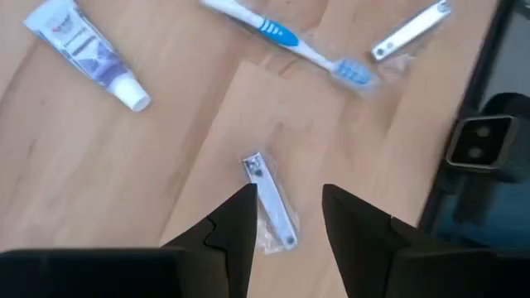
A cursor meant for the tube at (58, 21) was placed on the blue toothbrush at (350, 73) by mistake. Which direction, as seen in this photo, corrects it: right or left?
left
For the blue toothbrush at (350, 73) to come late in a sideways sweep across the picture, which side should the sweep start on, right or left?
left
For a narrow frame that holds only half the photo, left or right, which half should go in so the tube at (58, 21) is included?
left
